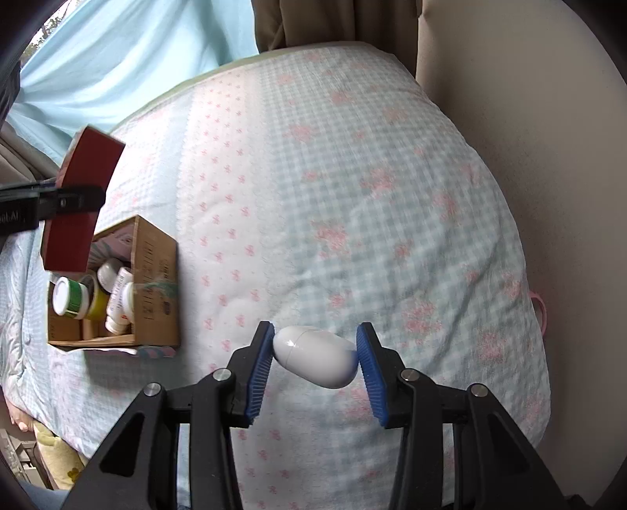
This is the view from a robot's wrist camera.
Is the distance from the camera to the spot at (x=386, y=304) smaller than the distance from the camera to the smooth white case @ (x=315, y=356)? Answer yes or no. No
